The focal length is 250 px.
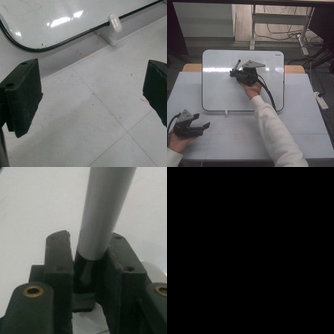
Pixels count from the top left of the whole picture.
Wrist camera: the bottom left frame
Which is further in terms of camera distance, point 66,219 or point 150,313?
point 66,219

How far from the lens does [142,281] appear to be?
76 mm

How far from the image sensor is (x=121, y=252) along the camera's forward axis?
8.9 cm

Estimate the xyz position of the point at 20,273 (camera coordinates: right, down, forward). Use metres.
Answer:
(-0.040, 0.015, 0.157)

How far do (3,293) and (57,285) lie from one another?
9.4 cm

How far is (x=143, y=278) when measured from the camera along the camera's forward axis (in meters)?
0.076

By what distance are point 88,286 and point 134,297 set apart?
0.075 feet

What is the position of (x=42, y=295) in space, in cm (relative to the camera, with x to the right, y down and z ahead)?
(-1.1, 1.2, 6.8)

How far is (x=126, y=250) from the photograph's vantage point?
0.091 m

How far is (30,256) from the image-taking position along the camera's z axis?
15.7cm

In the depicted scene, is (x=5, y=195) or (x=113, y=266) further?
(x=5, y=195)

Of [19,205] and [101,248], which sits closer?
[101,248]

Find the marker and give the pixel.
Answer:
(114, 175)

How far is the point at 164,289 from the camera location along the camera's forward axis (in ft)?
0.245

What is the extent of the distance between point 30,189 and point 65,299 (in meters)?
0.125

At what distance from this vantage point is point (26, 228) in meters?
0.168

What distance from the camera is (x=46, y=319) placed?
5.9 cm

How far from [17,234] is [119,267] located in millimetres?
110
